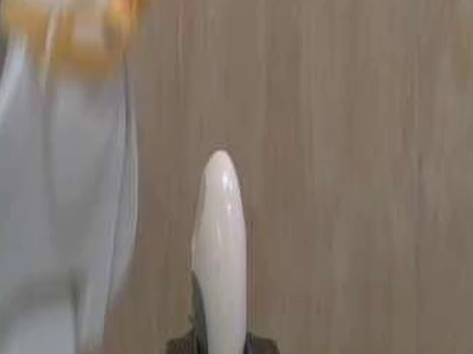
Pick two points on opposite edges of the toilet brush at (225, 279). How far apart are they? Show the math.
True size ≈ 2.2 cm
Edge pixels: (192, 279), (246, 279)
Size in the image = 246 - 192 = 54 px
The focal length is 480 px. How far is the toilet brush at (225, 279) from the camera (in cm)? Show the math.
Distance = focal length * true size / size in the image = 480 * 2.2 / 54 = 19.6 cm
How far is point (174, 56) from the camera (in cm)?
61.4
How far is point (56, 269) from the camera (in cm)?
28.5
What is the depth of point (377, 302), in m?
0.502
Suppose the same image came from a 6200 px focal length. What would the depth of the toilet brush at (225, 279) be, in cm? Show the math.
Distance = focal length * true size / size in the image = 6200 * 2.2 / 54 = 252.6 cm
